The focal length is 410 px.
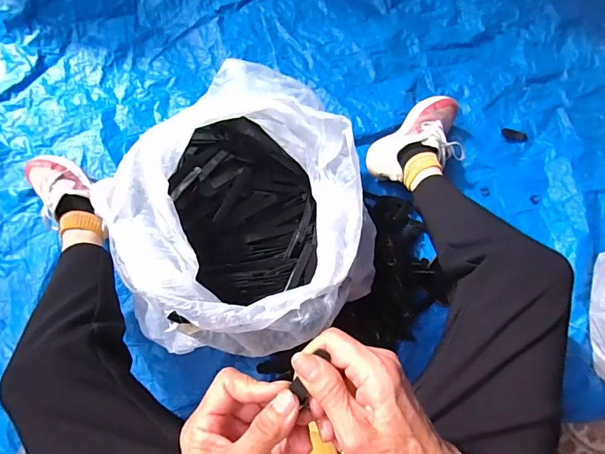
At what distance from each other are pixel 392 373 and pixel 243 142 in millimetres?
391

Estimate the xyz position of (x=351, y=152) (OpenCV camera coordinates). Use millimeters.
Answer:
(57, -86, 470)

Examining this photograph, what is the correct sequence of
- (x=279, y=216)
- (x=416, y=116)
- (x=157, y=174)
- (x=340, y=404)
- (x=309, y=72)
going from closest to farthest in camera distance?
(x=340, y=404)
(x=157, y=174)
(x=279, y=216)
(x=416, y=116)
(x=309, y=72)

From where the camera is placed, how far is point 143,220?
0.44m

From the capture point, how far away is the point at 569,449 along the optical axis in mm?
740

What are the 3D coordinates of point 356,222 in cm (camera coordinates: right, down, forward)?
(6.2, -0.6, 47.1)

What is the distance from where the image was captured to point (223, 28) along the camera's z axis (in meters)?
1.00

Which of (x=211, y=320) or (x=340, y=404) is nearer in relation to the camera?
(x=340, y=404)

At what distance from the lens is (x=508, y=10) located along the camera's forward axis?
104.2 cm

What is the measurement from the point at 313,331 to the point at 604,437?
0.68 meters

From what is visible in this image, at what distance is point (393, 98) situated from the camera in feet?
3.11

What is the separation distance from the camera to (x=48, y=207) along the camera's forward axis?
29.42 inches

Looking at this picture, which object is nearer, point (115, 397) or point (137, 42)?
point (115, 397)

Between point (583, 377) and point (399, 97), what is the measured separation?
0.68 m

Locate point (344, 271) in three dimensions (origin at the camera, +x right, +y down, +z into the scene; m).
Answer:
(0.049, 0.052, 0.478)

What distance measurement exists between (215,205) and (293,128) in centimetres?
13.6

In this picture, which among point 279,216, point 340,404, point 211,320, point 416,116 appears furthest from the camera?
point 416,116

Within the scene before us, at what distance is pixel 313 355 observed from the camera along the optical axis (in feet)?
0.85

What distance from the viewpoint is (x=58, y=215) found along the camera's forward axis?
0.74 m

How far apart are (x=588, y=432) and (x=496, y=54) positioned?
2.785 feet

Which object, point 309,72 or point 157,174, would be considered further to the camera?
point 309,72

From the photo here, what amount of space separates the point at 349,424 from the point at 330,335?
0.05 m

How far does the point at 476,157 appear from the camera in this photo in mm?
909
